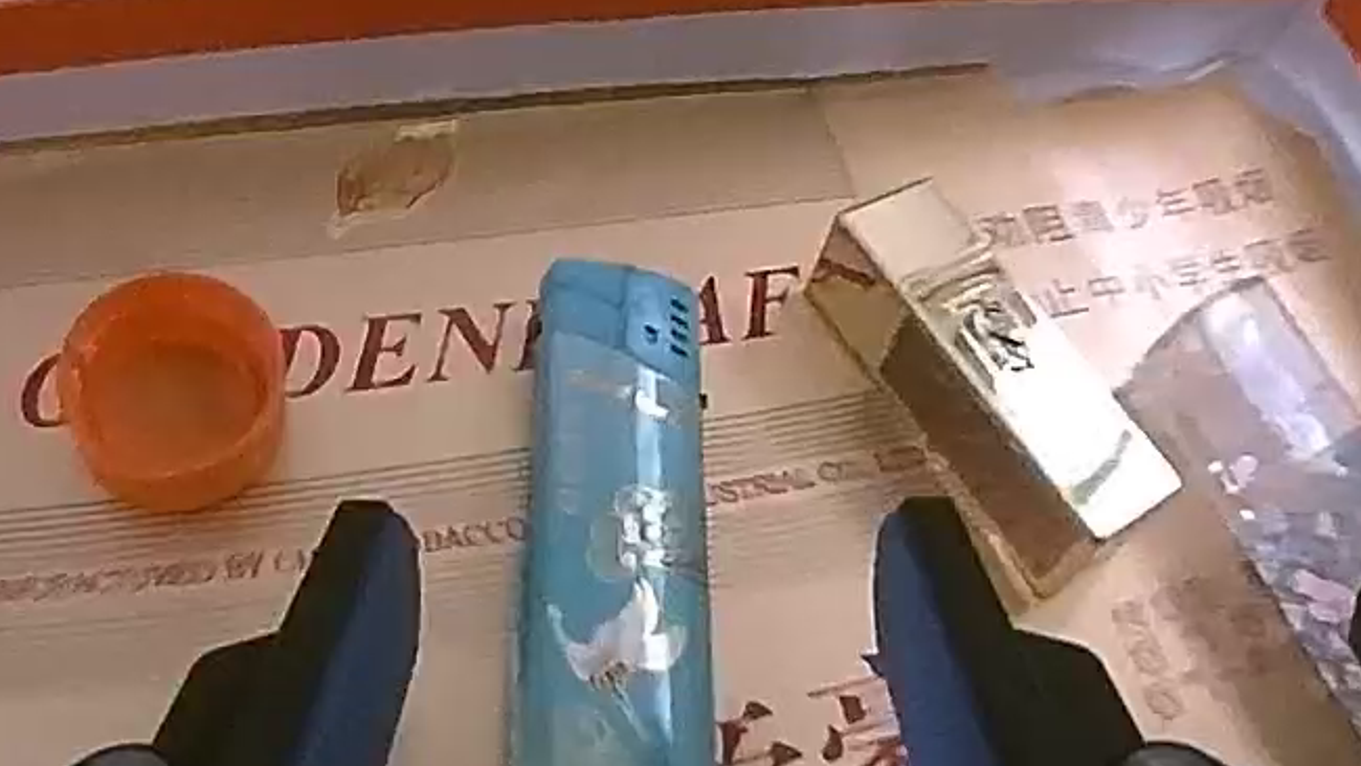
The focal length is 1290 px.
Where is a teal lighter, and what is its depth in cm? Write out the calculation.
Pixel: (618, 660)
Edges: (521, 574), (707, 567)
Span in pixels = √((707 − 521)² + (574 − 567)²) = 186 px
True span ≈ 2.2 cm
Depth = focal length × true span / span in pixels = 1290 × 2.2 / 186 = 15.3 cm
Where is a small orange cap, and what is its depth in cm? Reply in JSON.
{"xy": [174, 367], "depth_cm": 16.1}
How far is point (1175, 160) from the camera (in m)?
0.223
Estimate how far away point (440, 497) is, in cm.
16.2
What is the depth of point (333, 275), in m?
0.179
